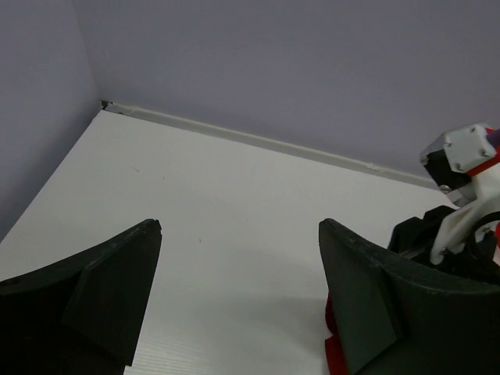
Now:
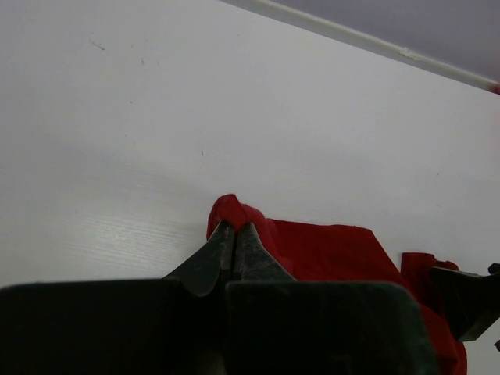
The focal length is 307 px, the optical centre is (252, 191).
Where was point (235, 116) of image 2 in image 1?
[229, 215]
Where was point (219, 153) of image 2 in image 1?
[214, 241]
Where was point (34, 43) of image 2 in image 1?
[94, 168]
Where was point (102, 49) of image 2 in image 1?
[137, 171]
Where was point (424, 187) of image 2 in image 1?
hidden
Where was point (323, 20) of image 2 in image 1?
[301, 147]
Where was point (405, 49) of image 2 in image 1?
[371, 164]
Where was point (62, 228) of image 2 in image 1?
hidden
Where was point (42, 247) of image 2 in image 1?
hidden
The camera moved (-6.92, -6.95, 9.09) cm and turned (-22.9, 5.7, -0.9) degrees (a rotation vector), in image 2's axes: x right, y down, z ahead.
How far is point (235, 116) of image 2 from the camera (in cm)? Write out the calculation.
Match in image 1: (229, 215)
Lens distortion: small
Corrected for the turn = (229, 215) rotated by (22.9, -5.7, 0.9) degrees = (196, 87)
Disparity in x = 196 - 235 = -39 px
Pixels from centre = 196 - 252 = -56 px
Depth = (focal length · move right - pixels from centre · move ahead) / disparity = (307 · (-6.92) - (-56) · 9.09) / (-39) = (-2124.44 - (-509.04)) / (-39) = -1615.4 / (-39) = 41.4 cm
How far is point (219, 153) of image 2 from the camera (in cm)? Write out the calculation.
Match in image 1: (214, 241)
Lens distortion: small
Corrected for the turn = (214, 241) rotated by (22.9, -5.7, 0.9) degrees = (181, 115)
Disparity in x = 181 - 219 = -38 px
Pixels from centre = 181 - 252 = -71 px
Depth = (focal length · move right - pixels from centre · move ahead) / disparity = (307 · (-6.92) - (-71) · 9.09) / (-38) = (-2124.44 - (-645.39)) / (-38) = -1479.05 / (-38) = 38.9 cm
